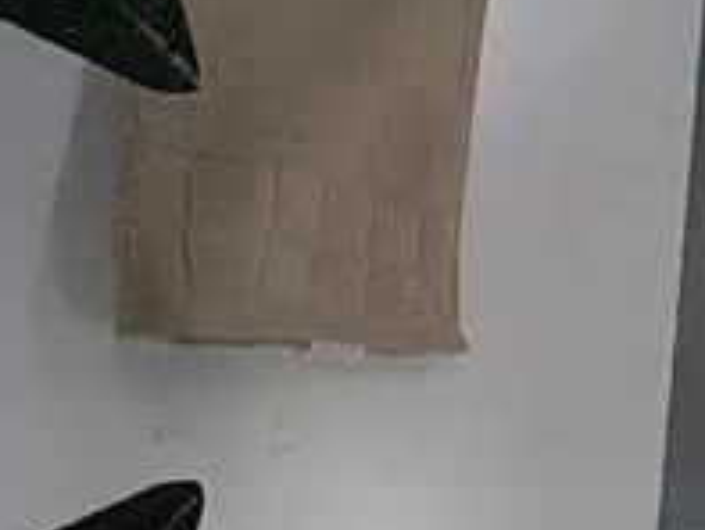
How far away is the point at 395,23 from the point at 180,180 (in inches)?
5.24

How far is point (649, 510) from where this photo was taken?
0.463m

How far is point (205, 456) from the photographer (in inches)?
12.68

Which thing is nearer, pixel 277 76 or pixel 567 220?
pixel 277 76

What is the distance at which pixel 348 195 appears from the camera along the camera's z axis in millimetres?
346

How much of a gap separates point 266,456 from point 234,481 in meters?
0.016

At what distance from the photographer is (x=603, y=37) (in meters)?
0.466

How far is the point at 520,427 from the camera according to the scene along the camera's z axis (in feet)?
1.350

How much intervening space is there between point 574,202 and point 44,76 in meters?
0.277

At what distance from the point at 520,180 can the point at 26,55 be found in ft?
0.784

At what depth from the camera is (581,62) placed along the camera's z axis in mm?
453

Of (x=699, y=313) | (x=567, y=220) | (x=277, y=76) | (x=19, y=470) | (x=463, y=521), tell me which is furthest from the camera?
(x=699, y=313)

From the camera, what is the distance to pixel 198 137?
0.310 meters

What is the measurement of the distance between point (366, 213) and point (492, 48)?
0.431 feet

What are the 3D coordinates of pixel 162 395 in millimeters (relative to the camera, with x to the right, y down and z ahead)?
(-70, 50, 316)

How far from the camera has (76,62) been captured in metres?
0.306

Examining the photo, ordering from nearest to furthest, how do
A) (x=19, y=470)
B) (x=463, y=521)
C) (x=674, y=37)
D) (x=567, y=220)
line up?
1. (x=19, y=470)
2. (x=463, y=521)
3. (x=567, y=220)
4. (x=674, y=37)

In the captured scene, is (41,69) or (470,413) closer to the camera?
(41,69)

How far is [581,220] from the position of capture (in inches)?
17.59

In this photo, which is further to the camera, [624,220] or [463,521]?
[624,220]

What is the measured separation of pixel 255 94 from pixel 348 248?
73mm

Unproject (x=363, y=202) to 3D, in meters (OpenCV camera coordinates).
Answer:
(0.006, -0.028, 0.351)

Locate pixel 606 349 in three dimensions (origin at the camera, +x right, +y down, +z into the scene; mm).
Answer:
(154, 51, 453)
